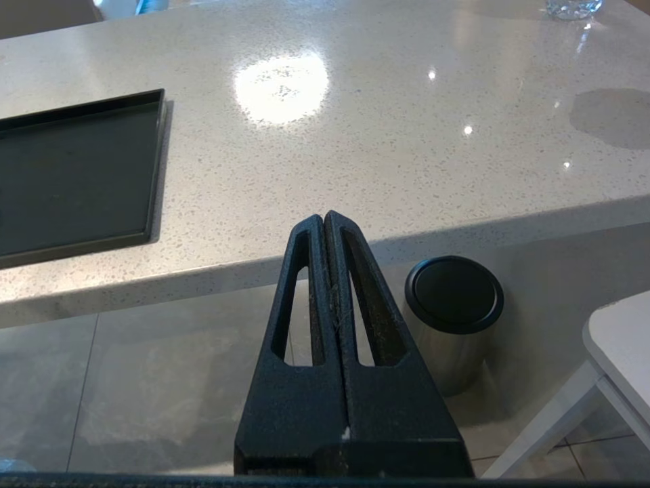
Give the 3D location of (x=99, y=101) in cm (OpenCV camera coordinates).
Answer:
(-27.5, -17.3, 51.0)

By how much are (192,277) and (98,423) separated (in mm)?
964

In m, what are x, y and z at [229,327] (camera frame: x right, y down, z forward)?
(-0.275, 0.242, 1.237)

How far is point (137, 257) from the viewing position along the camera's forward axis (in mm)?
365

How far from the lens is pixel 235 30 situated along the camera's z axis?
0.648 meters

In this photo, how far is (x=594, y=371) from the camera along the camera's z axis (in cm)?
46.6

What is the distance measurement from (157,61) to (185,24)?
4.79 inches

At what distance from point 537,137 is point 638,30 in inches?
10.10

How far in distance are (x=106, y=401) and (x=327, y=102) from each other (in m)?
1.024

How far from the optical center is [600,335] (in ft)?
1.411

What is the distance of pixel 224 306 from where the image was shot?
4.206 ft

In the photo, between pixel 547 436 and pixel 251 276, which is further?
pixel 547 436

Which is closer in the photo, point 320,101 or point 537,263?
point 320,101

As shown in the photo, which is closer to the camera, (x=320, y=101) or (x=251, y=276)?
(x=251, y=276)

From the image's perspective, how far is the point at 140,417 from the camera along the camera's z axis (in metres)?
1.082

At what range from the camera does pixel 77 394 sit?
44.28 inches

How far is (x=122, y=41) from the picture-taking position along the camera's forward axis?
0.661 metres

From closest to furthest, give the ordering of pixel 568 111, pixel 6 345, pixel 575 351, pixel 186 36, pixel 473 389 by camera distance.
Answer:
1. pixel 568 111
2. pixel 186 36
3. pixel 575 351
4. pixel 473 389
5. pixel 6 345

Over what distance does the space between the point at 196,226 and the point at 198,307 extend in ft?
3.155

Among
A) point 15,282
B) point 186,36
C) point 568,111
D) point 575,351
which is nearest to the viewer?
point 15,282

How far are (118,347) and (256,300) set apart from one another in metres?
0.420

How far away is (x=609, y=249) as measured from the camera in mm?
663

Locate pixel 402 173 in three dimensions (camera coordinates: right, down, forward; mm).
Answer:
(71, -66, 417)
